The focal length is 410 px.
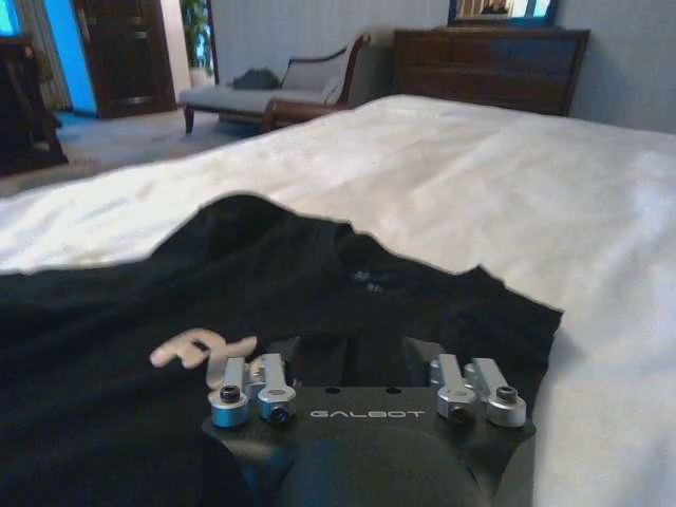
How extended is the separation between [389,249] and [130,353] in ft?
0.857

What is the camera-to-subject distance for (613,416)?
0.262m

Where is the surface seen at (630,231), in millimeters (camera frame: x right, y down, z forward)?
(341, -29, 470)

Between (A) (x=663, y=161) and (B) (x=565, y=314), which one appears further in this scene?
(A) (x=663, y=161)

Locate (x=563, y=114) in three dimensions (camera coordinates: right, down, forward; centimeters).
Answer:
(135.8, -84.1, 241.2)

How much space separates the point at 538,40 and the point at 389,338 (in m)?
2.654

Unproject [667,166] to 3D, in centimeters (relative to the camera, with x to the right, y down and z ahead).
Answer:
(57.0, -15.6, 69.8)

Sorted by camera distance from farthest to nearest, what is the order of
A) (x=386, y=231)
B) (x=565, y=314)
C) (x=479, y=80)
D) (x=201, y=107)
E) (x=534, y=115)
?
(x=201, y=107)
(x=479, y=80)
(x=534, y=115)
(x=386, y=231)
(x=565, y=314)

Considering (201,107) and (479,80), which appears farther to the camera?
(201,107)

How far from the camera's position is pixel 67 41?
12.730 feet

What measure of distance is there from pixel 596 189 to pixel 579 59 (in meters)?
2.182

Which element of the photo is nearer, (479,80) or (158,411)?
(158,411)

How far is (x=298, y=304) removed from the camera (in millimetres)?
350

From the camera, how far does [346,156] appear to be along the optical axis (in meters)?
0.743

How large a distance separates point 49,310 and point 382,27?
287.5cm

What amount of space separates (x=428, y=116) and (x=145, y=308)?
3.271 ft

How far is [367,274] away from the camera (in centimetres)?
39.3

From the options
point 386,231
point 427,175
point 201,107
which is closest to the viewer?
point 386,231

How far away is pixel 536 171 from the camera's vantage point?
2.234 feet

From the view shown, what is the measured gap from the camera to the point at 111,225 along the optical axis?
48.5 cm

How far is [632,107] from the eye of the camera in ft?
8.555

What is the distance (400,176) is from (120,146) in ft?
10.983

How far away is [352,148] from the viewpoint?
0.799 metres
